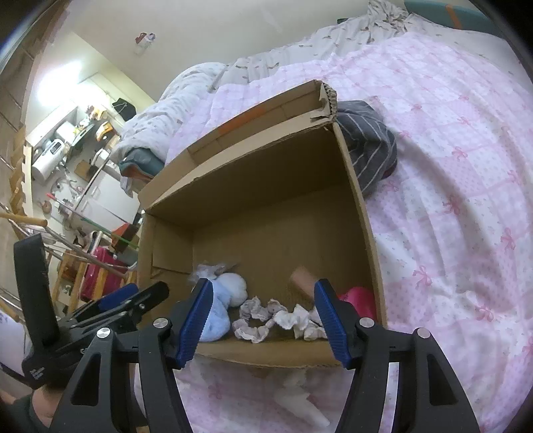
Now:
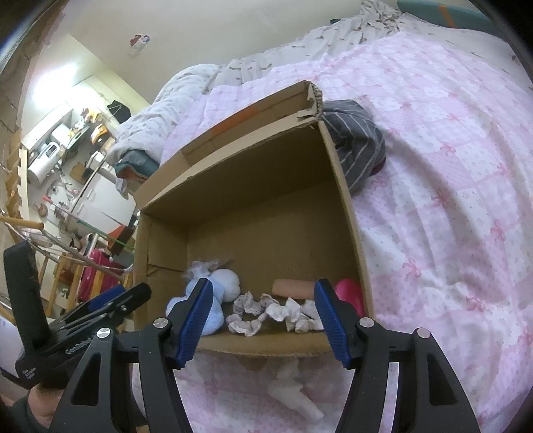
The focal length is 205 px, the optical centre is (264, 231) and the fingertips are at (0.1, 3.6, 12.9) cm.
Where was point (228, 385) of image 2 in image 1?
[232, 390]
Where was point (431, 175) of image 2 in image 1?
[443, 180]
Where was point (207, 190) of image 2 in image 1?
[214, 191]
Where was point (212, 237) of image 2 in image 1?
[218, 240]
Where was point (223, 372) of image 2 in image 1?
[228, 378]
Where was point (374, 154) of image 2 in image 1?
[387, 157]
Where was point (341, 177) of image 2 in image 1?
[355, 180]
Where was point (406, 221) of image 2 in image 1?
[417, 228]
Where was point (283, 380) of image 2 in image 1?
[290, 388]
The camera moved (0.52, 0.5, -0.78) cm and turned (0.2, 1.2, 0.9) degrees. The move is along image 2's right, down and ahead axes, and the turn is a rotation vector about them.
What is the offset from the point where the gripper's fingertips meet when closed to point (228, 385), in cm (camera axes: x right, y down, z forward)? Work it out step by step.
Same point in image 1: (232, 390)
Lens distortion: too large to triangulate
Depth by eye ≈ 20.2 cm
Right of the camera ≈ -4.6 cm
Down from the camera ≈ 19.4 cm
Offset = (right, down, depth) - fingertips = (-4.6, 19.4, 20.2) - (0.1, 3.6, 12.9) = (-4.7, 15.8, 7.3) cm
Between the fingers? no
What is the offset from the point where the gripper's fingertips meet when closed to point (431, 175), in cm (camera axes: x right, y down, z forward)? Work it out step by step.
Same point in image 1: (443, 180)
Lens distortion: too large to triangulate
Depth by eye ≈ 18.1 cm
Right of the camera ≈ 20.3 cm
Down from the camera ≈ -6.8 cm
Offset = (right, down, depth) - fingertips = (20.3, -6.8, 18.1) - (0.1, 3.6, 12.9) = (20.2, -10.4, 5.2) cm
Between the fingers? no
